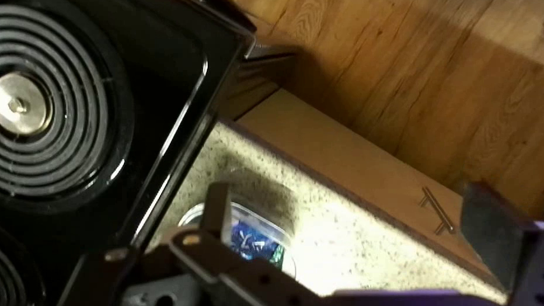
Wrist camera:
- point-to-point distance the blue packet at (251, 239)–the spot at pixel (522, 156): 111 cm.
- depth order the blue packet at (251, 239) vs the spot at pixel (404, 88) - farther: The spot at pixel (404, 88).
- nearest to cam (the spot at pixel (405, 0)|the spot at pixel (171, 267)): The spot at pixel (171, 267).
- the spot at pixel (238, 198) camera distance: 48 cm.
- line length the spot at pixel (181, 58) to the spot at pixel (311, 226): 23 cm.
- depth reading for the spot at pixel (311, 226): 48 cm.
- straight-line distance the spot at pixel (405, 0) to the spot at pixel (404, 88): 24 cm.
